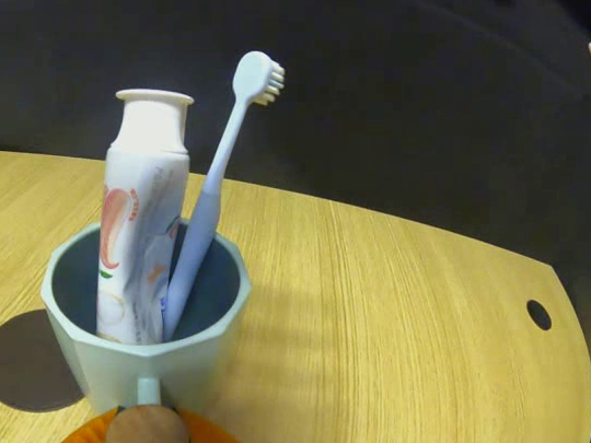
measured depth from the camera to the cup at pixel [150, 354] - 9 centimetres
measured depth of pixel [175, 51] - 32 centimetres
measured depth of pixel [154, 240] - 12 centimetres
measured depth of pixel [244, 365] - 19 centimetres
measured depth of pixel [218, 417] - 16 centimetres
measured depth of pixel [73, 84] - 34 centimetres
